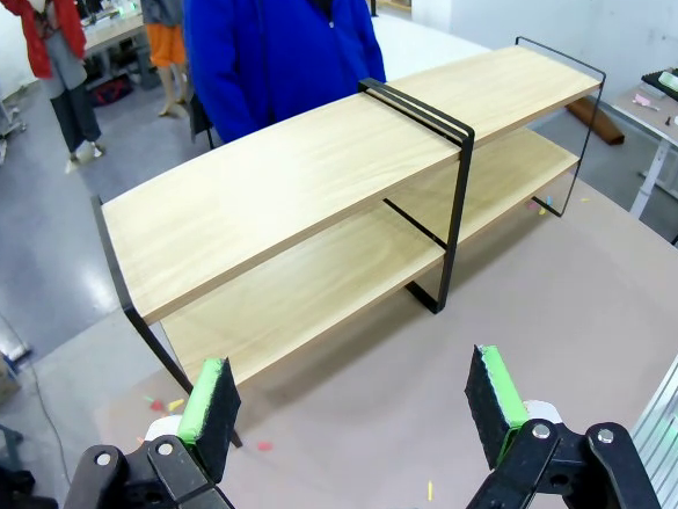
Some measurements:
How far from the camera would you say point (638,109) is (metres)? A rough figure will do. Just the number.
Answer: 1.42
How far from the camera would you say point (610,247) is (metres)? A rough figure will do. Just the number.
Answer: 0.79
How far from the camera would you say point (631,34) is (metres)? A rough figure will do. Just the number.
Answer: 2.35
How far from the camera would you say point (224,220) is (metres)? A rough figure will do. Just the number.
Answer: 0.41
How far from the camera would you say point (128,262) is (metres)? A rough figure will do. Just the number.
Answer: 0.37
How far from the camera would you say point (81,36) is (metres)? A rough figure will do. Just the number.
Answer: 2.06
